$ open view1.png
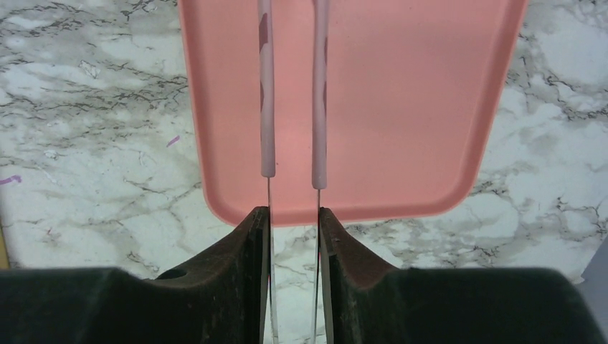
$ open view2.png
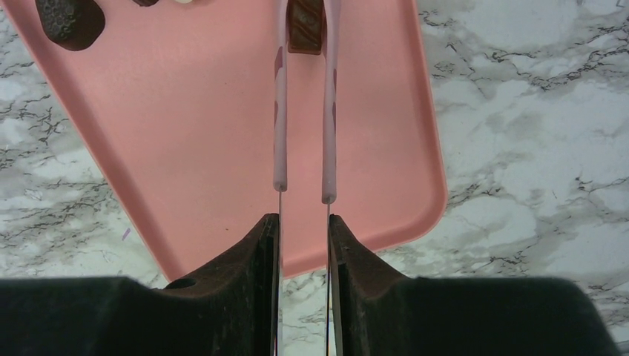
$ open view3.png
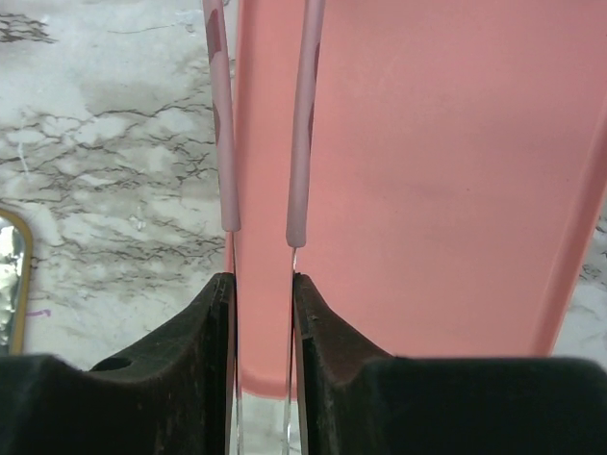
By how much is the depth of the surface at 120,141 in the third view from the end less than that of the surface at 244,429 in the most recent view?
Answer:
10.3 centimetres
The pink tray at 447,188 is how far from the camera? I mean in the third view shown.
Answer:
~26.1 centimetres
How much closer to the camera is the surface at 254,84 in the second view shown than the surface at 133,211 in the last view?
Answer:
5.7 centimetres
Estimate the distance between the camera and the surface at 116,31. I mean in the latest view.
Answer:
~23.2 centimetres
